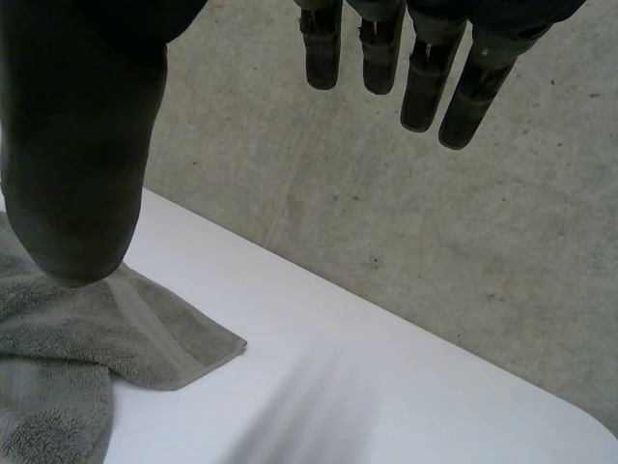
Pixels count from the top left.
1. the depth at the towel at column 165, row 338?
40.7 centimeters
2. Pixel column 543, row 59 is how far from the camera?
55.7 centimeters
3. distance from camera to pixel column 120, row 413?
33.2 centimeters
4. please estimate depth for pixel column 481, row 321
65.5 centimeters
5. In terms of distance from the camera, does pixel column 328, row 285 exceed pixel column 310, row 325?
yes
6. What's the depth to pixel column 484, row 157?
60.8 centimeters
7. Find the distance between pixel column 589, row 181 and the camera.
56.4 centimeters
